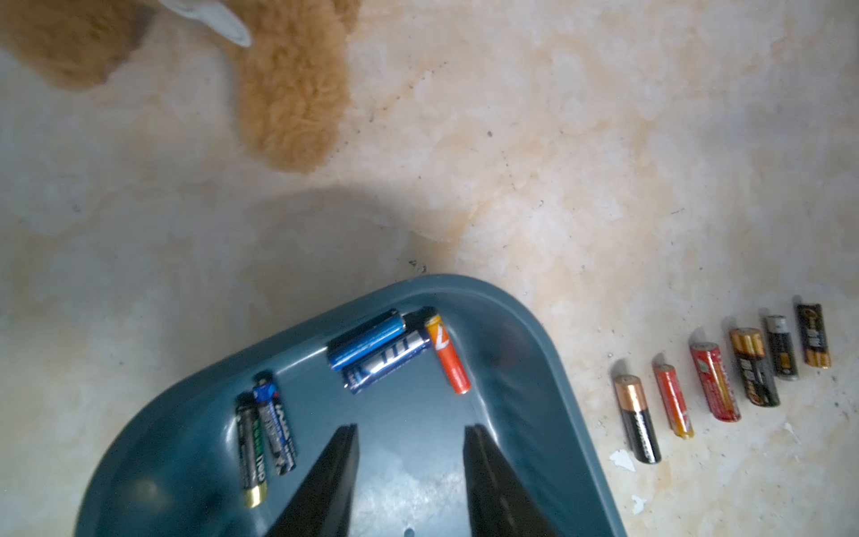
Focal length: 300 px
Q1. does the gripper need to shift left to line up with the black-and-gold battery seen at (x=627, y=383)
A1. no

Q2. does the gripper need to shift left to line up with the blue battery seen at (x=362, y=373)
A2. yes

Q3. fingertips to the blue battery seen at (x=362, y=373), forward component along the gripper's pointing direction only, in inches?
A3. Approximately 1.9 inches.

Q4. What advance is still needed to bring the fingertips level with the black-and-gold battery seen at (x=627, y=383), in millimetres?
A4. The black-and-gold battery seen at (x=627, y=383): 72 millimetres.

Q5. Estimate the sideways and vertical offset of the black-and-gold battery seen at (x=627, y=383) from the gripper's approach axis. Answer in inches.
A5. The gripper should go 5.0 inches to the right and 2.1 inches down.

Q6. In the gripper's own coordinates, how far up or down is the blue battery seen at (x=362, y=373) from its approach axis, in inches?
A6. The gripper's vertical error to the blue battery seen at (x=362, y=373), expressed in its own frame, is 0.9 inches down.

